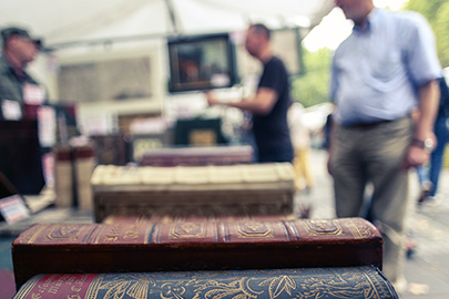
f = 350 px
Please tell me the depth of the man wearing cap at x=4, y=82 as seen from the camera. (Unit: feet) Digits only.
7.6
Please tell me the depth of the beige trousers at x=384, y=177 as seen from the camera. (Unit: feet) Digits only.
5.4
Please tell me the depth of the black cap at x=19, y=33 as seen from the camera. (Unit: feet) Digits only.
7.9
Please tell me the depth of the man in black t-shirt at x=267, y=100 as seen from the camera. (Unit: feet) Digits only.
7.1
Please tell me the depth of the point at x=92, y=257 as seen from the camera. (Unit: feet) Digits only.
3.3
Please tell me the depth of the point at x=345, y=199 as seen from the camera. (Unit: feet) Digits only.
5.8
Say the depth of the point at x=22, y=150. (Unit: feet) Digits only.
7.2
